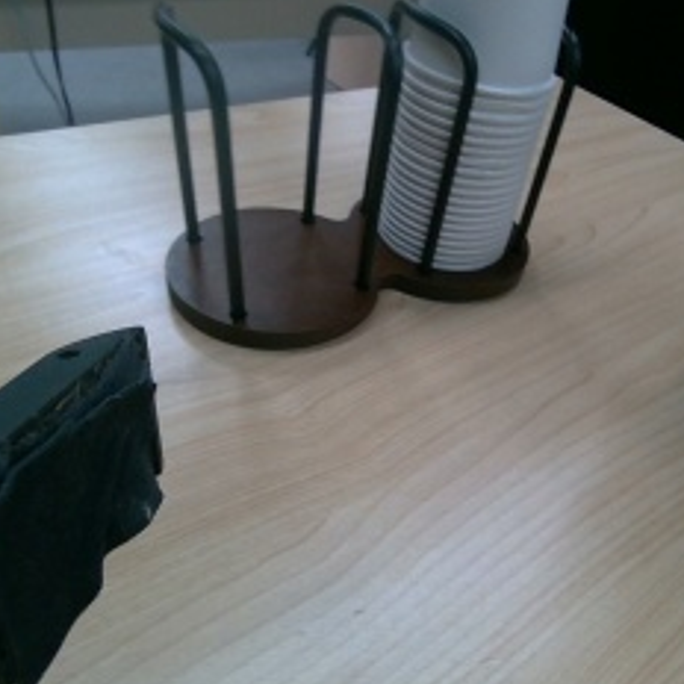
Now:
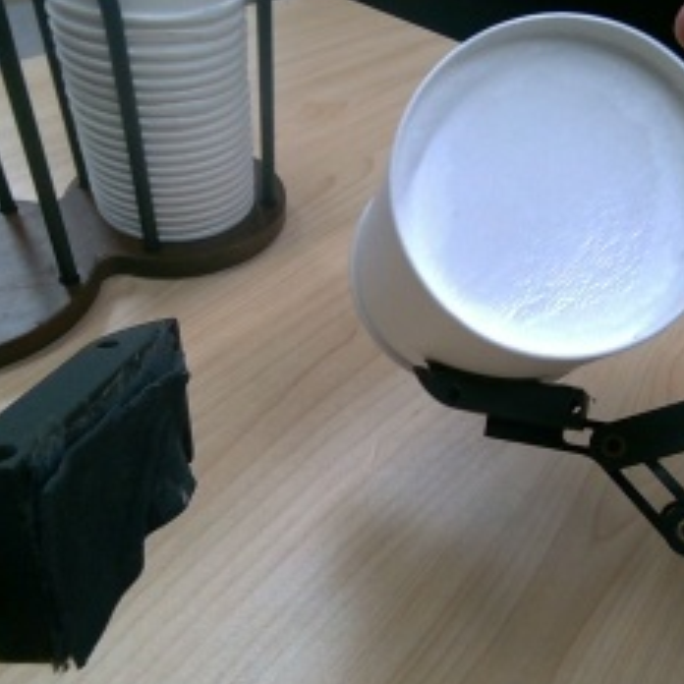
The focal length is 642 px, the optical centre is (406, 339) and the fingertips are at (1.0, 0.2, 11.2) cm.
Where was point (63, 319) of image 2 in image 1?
[352, 318]
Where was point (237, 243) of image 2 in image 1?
[490, 280]
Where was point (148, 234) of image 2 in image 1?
[425, 260]
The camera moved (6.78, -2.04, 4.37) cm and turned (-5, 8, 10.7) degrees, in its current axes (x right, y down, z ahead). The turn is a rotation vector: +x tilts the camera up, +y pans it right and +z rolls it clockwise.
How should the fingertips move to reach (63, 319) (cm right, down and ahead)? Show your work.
Match in image 1: (352, 318)
Lens distortion: small
Corrected for the turn = (352, 318) rotated by (5, -8, -10.7) degrees = (252, 280)
Shift in x = 252 - 63 = 189 px
Pixels from centre = 252 - 406 = -154 px
Depth = (focal length * move right - pixels from centre * move ahead) / shift = (642 * 6.78 - (-154) * 4.37) / 189 = (4352.76 - (-672.98)) / 189 = 5025.74 / 189 = 26.6 cm
Right of the camera = (x - centre x) * depth / focal length = (63 - 406) * 26.6 / 642 = -14.2 cm
Down from the camera = (y - centre y) * depth / focal length = (319 - 339) * 26.6 / 642 = -0.8 cm
Offset = (right, down, depth) - fingertips = (-14.2, -0.8, 26.6) - (1.0, 0.2, 11.2) = (-15.2, -1.0, 15.4) cm
Is that point where the fingertips would close? no
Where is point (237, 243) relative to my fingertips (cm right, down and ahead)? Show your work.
Match in image 1: (490, 280)
Lens distortion: small
Corrected for the turn = (490, 280) rotated by (5, -8, -10.7) degrees = (383, 217)
Shift in x = 383 - 237 = 146 px
Pixels from centre = 383 - 406 = -23 px
Depth = (focal length * move right - pixels from centre * move ahead) / shift = (642 * 6.78 - (-23) * 4.37) / 146 = (4352.76 - (-100.51)) / 146 = 4453.27 / 146 = 30.5 cm
Right of the camera = (x - centre x) * depth / focal length = (237 - 406) * 30.5 / 642 = -8.0 cm
Down from the camera = (y - centre y) * depth / focal length = (243 - 339) * 30.5 / 642 = -4.6 cm
Offset = (right, down, depth) - fingertips = (-8.0, -4.6, 30.5) - (1.0, 0.2, 11.2) = (-9.0, -4.8, 19.3) cm
Is that point where the fingertips would close? no
